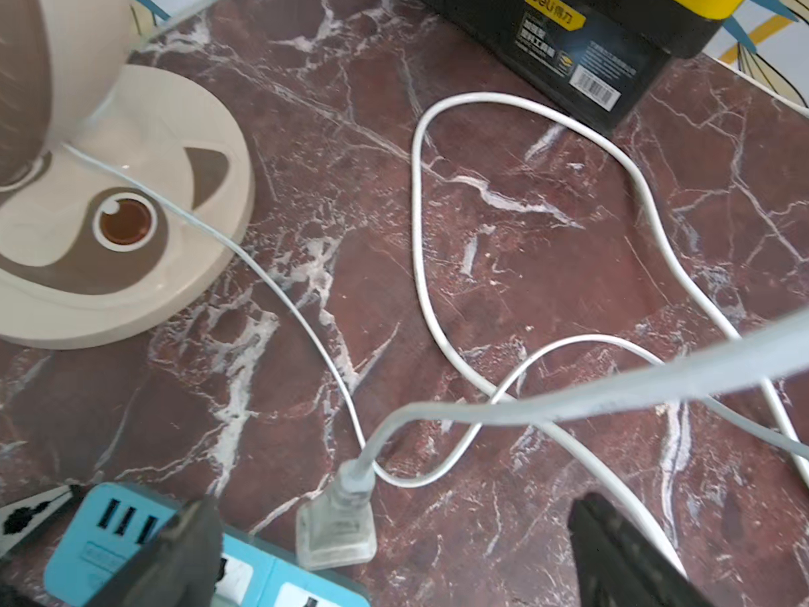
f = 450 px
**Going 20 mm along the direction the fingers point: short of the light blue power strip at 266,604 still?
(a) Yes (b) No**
a

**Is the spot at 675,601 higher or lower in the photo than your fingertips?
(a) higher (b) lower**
b

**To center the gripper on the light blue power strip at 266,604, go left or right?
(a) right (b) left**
b

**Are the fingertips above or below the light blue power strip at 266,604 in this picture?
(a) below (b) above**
b

